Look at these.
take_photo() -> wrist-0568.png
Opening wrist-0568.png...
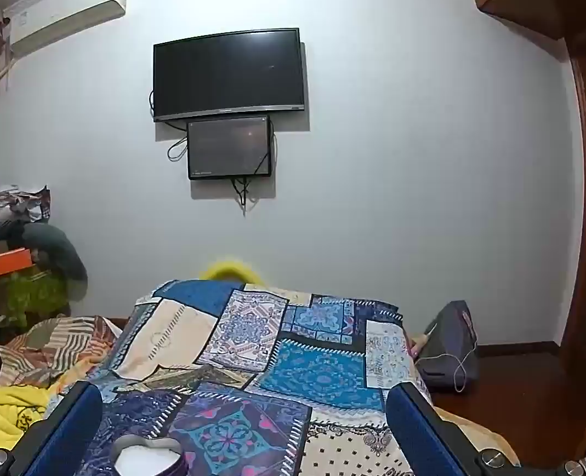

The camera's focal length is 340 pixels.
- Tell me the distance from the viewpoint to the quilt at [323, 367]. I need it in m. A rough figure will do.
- 0.7 m or so.
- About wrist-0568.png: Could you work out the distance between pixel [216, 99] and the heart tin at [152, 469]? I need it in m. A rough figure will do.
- About 1.5 m, straight-line.
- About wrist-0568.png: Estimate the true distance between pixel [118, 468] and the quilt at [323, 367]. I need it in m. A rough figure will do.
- 0.5 m or so.
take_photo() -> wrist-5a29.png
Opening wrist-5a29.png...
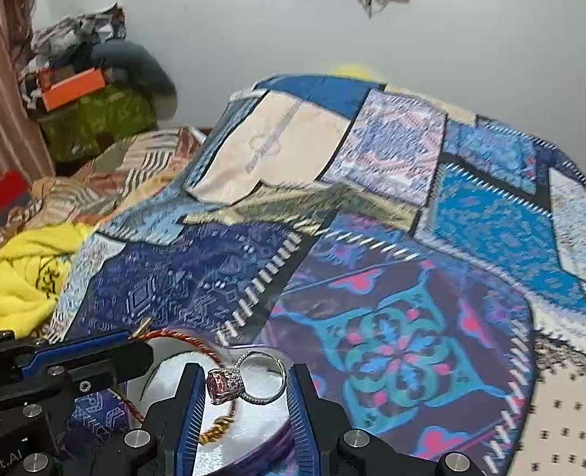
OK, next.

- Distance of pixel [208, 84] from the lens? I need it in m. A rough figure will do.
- Its depth is about 1.5 m.
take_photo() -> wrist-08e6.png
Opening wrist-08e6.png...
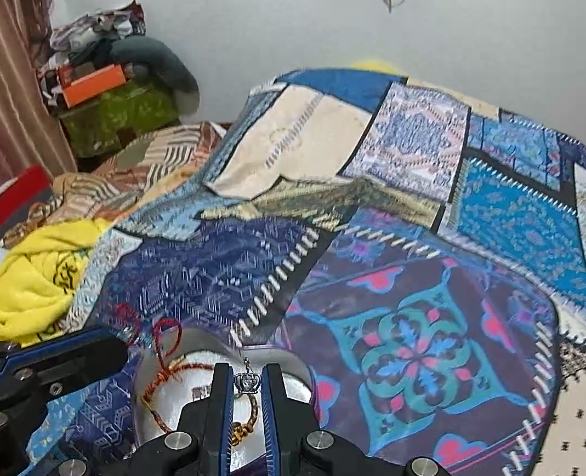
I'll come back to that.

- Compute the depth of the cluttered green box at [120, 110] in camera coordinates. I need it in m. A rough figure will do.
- The cluttered green box at [120, 110] sits about 1.3 m away.
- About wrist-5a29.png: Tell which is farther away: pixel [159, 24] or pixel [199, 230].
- That's pixel [159, 24].
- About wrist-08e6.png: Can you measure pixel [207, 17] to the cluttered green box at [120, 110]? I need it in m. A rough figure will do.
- The distance is about 0.6 m.
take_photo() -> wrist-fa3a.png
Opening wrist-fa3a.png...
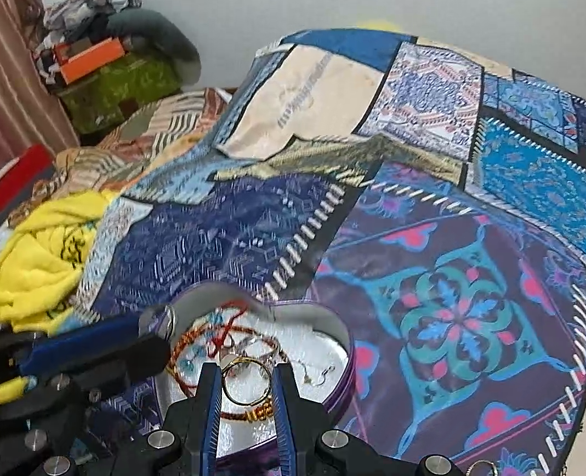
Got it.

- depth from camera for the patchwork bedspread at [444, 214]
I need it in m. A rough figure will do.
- Estimated at 0.2 m.
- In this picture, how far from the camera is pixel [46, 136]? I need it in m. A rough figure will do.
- About 1.3 m.
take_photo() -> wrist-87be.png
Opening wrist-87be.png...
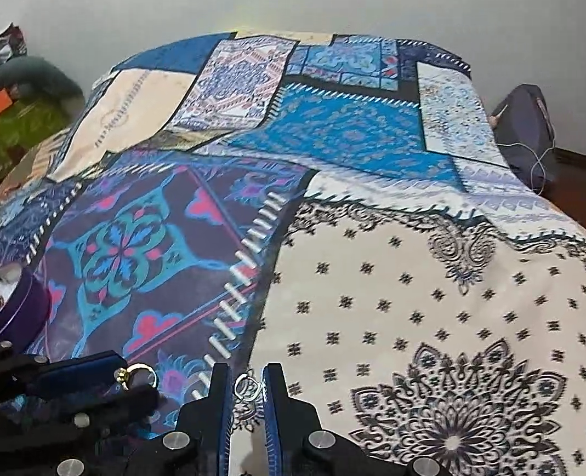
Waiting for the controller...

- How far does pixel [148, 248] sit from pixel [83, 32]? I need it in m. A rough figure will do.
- Estimated: 1.6 m.
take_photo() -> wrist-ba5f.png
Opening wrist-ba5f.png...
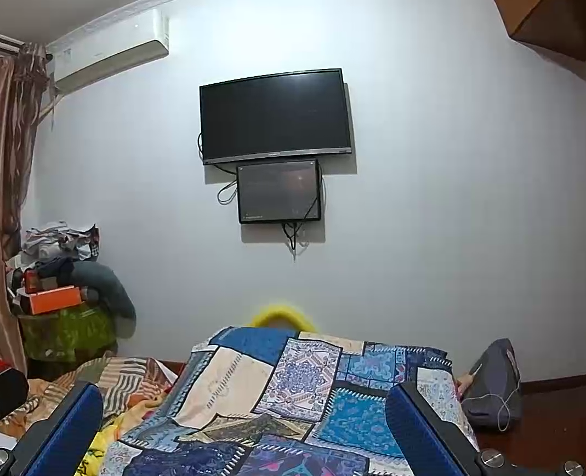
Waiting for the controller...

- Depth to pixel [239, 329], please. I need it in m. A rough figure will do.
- I'd say 1.0 m.
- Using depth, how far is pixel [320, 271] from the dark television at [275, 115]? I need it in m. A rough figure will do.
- Looks like 0.8 m.
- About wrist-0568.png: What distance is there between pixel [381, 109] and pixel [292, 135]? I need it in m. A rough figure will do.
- About 0.5 m.
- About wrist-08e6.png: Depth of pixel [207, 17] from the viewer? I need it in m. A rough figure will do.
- Maybe 1.3 m.
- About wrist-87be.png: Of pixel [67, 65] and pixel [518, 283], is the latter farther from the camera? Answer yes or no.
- No
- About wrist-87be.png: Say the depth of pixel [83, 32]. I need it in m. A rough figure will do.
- Depth: 1.1 m.
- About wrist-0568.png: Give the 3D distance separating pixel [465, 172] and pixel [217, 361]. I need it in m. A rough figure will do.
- Roughly 1.5 m.
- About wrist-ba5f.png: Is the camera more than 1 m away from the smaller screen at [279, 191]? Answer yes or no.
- Yes
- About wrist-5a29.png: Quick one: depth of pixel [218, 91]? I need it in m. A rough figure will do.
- Its depth is about 1.5 m.
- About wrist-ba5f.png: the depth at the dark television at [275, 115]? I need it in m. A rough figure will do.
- It's roughly 1.6 m from the lens.
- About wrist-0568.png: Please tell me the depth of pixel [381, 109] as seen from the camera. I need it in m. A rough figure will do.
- I'd say 1.5 m.
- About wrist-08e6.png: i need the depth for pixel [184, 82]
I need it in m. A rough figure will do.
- The depth is 1.5 m.
